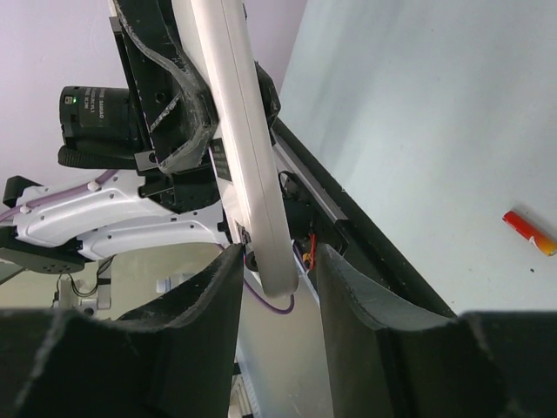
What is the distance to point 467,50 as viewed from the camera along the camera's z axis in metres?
0.317

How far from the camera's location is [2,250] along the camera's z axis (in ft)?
1.216

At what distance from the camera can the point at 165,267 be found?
927 mm

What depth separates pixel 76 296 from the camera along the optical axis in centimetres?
82.7

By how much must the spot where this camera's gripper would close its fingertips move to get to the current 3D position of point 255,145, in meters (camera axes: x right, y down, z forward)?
(-0.008, -0.040, -0.030)

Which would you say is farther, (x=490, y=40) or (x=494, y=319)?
(x=490, y=40)

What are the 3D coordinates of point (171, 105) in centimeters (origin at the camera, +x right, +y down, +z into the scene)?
(-5.8, -5.5, 17.9)

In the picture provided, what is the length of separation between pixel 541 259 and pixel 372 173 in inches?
8.36

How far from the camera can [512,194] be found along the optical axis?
0.277 m

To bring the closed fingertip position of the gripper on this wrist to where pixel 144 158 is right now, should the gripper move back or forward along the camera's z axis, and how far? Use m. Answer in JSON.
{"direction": "forward", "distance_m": 0.116}

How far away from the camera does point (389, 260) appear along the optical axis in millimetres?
407

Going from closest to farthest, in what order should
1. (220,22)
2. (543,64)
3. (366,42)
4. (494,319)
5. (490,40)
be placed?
(494,319) < (220,22) < (543,64) < (490,40) < (366,42)

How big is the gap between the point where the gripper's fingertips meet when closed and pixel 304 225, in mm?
371

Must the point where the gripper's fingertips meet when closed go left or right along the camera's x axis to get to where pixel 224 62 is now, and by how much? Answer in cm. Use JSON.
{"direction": "left", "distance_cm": 1.8}

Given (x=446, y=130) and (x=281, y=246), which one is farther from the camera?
(x=446, y=130)

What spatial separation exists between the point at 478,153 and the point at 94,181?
37.6 centimetres

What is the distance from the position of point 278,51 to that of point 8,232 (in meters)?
0.530

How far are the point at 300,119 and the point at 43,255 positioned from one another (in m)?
0.436

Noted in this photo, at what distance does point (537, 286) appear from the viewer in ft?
0.847

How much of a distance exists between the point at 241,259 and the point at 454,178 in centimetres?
26.6

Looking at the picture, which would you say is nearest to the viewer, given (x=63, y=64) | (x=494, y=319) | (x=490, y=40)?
(x=494, y=319)

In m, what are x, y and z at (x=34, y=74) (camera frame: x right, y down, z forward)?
(-0.419, -0.230, 0.568)

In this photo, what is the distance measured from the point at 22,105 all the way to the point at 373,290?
0.724 m

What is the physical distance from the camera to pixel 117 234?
1.438ft

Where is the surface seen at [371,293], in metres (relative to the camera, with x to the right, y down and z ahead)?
(0.023, 0.022, 0.089)

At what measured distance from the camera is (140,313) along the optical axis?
0.245 feet

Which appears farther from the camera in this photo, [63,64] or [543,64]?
[63,64]
